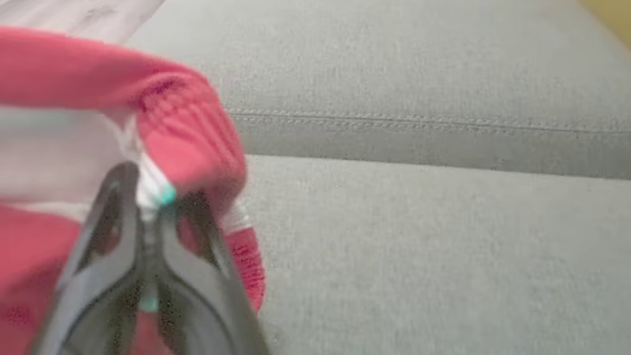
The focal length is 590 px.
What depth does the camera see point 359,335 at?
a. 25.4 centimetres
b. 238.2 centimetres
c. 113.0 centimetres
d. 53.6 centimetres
a. 25.4 centimetres
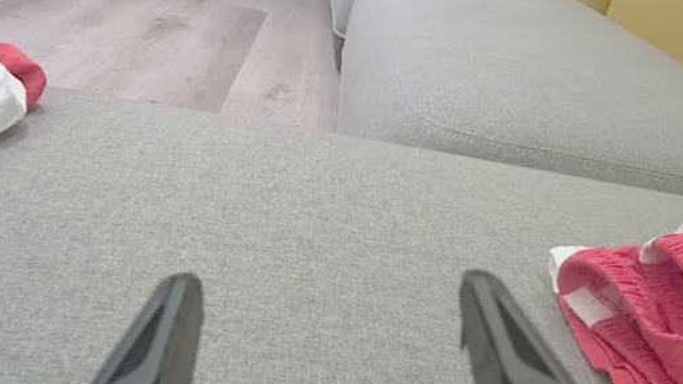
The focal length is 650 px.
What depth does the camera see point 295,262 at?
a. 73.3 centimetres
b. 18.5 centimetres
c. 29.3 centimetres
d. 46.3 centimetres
c. 29.3 centimetres
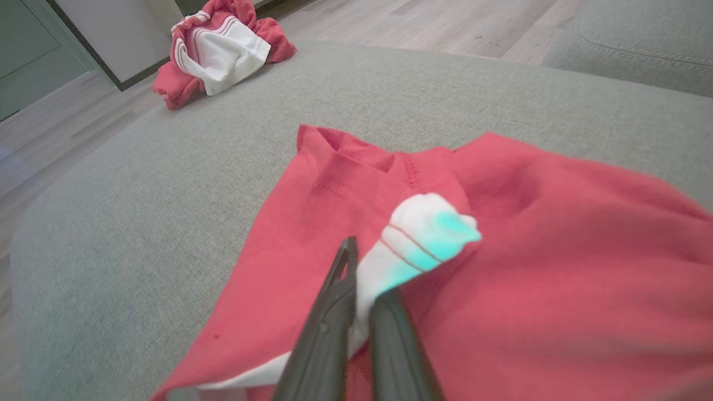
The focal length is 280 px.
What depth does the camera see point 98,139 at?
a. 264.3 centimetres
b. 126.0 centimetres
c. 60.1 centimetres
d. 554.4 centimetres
b. 126.0 centimetres
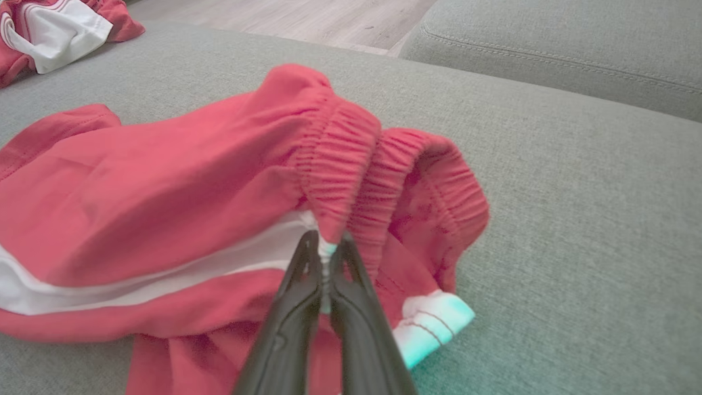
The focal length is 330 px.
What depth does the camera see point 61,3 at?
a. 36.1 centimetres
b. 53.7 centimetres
a. 36.1 centimetres
